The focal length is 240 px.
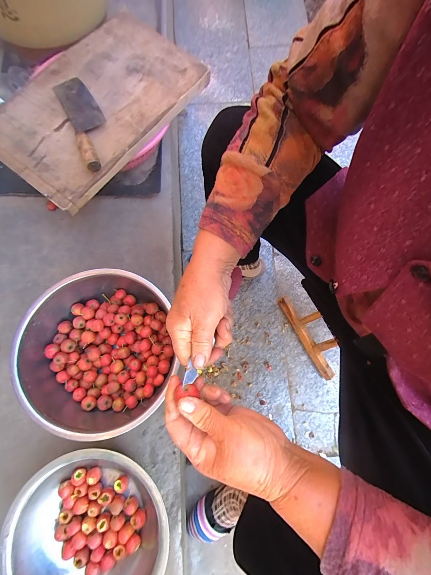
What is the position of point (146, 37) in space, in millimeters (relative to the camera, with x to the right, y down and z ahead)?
(-159, -573, 543)

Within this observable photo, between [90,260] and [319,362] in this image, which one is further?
[319,362]

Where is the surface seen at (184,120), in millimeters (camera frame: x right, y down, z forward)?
(-116, -620, 881)

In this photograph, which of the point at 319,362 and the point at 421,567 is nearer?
the point at 421,567

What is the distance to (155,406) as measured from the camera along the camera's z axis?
406mm

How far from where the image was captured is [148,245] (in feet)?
1.915

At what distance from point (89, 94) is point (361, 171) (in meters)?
0.551

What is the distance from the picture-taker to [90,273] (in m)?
0.451

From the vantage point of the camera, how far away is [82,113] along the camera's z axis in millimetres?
473

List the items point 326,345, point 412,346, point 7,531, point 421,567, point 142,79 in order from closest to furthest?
point 421,567 < point 412,346 < point 7,531 < point 142,79 < point 326,345

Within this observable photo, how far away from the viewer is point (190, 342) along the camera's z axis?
25.7cm

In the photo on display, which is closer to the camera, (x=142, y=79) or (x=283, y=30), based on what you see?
(x=142, y=79)

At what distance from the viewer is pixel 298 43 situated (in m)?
0.229

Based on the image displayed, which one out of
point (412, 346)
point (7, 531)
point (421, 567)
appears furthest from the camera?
point (7, 531)

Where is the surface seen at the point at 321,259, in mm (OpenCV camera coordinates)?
(165, -44, 367)

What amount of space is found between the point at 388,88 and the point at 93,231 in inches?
23.08

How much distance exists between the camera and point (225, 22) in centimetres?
103.1

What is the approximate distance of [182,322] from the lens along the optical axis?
247mm

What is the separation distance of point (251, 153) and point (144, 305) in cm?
37.9

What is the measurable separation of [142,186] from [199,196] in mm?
268

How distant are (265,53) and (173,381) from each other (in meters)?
1.352

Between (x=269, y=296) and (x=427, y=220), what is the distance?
588 mm

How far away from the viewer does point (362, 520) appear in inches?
7.30
